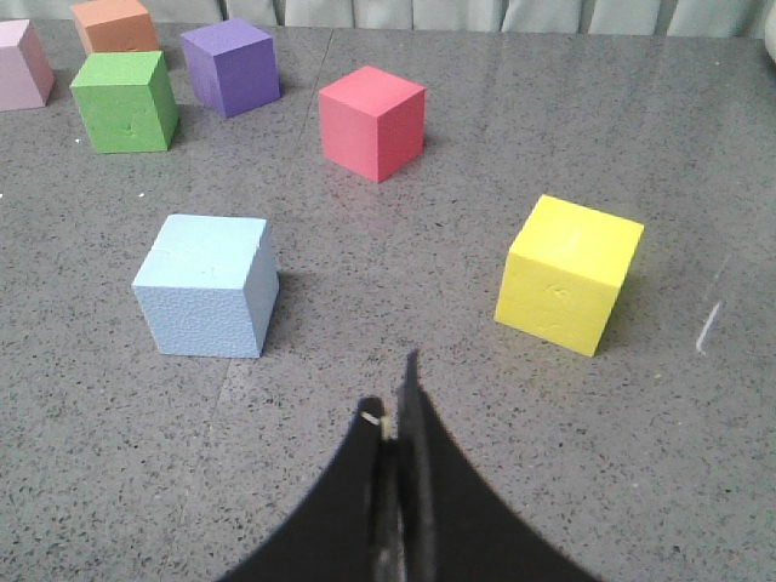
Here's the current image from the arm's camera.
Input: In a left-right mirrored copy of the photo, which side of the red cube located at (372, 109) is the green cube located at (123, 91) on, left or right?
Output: right
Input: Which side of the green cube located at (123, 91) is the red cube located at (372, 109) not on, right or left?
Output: left
